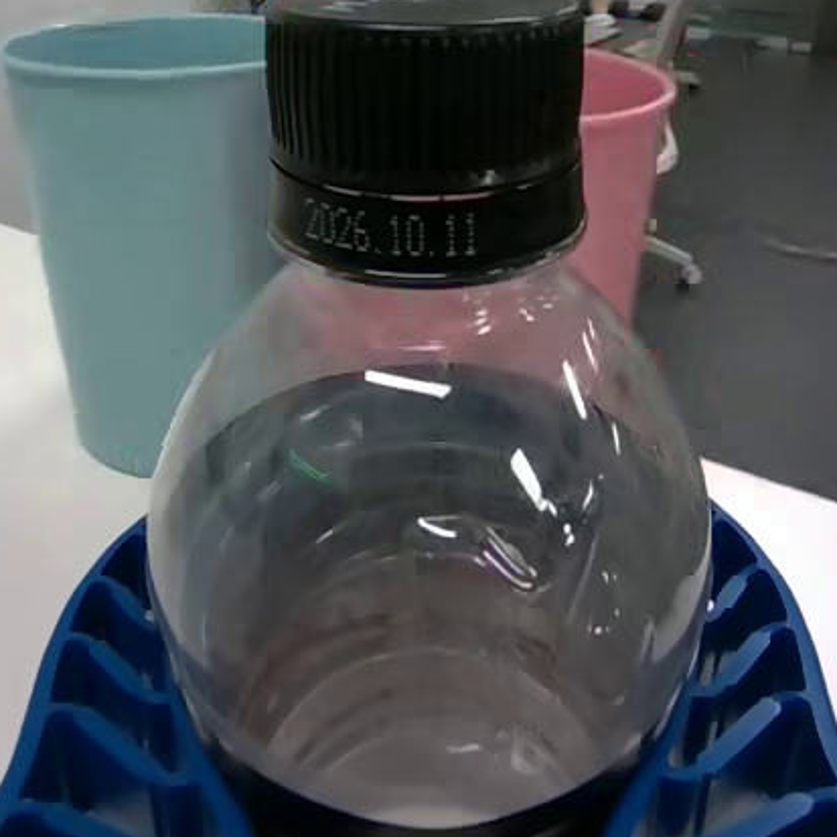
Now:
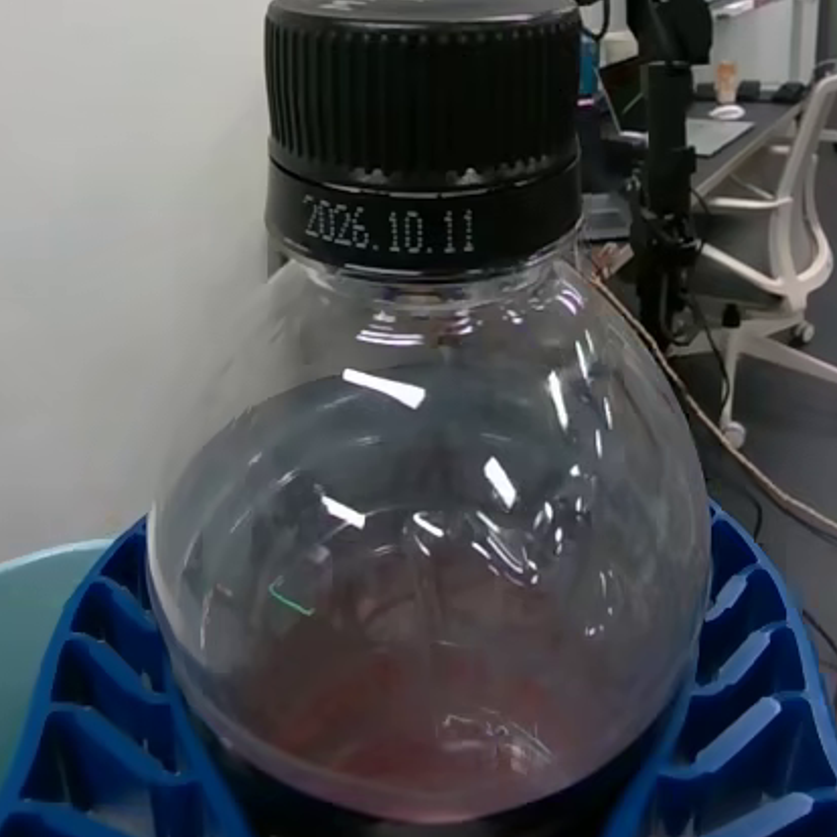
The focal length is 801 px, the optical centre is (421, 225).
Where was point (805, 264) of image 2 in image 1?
[655, 153]
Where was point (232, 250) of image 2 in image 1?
hidden
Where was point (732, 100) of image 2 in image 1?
[604, 11]
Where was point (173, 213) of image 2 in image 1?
hidden
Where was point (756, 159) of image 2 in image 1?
hidden
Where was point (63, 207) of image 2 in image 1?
out of view
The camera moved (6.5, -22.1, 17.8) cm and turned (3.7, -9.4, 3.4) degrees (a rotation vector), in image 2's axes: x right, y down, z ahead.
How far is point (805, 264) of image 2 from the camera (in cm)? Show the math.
Match in image 1: (655, 153)
Lens distortion: small
Without the rotation = (655, 153) rotated by (-3.7, 9.4, -3.4) degrees = (801, 183)
Shift in y = 183 - 264 = -81 px
Pixels from centre = 183 - 225 = -42 px
Depth = (focal length * move down - pixels from centre * move ahead) / shift = (801 * (-22.1) - (-42) * 17.8) / (-81) = (-17702.1 - (-747.6)) / (-81) = -16954.5 / (-81) = 209.3 cm
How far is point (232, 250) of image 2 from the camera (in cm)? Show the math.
Match in image 1: hidden, so can't triangulate
Depth ≈ 175.3 cm
